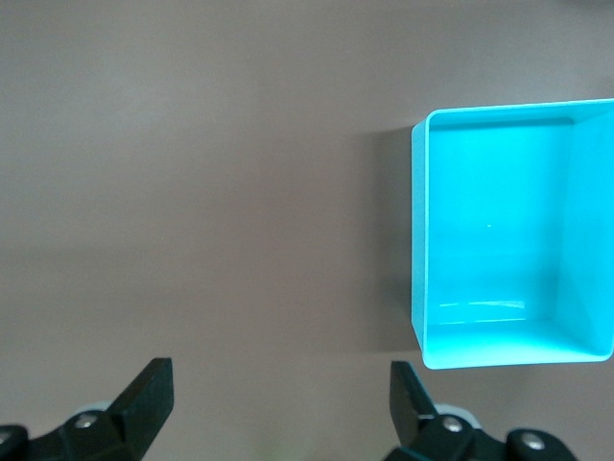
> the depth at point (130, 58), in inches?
Roughly 19 inches.
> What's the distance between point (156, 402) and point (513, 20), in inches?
Roughly 23 inches.
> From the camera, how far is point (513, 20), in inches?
Roughly 19 inches.
